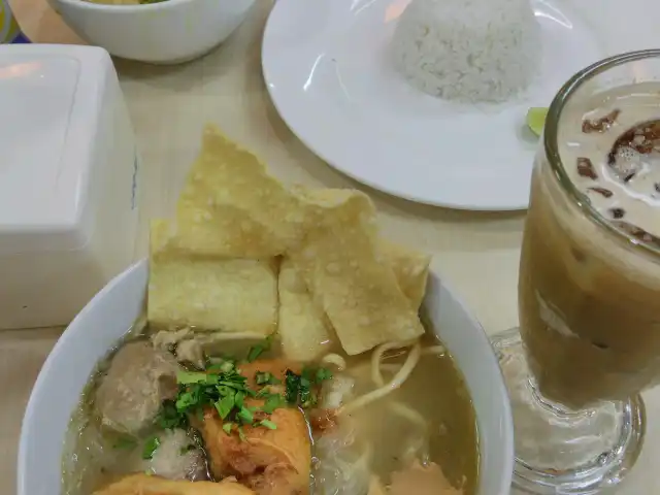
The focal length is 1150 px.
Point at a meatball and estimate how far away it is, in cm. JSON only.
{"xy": [135, 387], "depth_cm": 43.3}
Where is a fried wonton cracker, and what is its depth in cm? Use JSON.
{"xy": [352, 272], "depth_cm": 43.9}
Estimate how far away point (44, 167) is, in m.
0.451
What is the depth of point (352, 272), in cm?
43.9
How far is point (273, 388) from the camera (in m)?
0.437
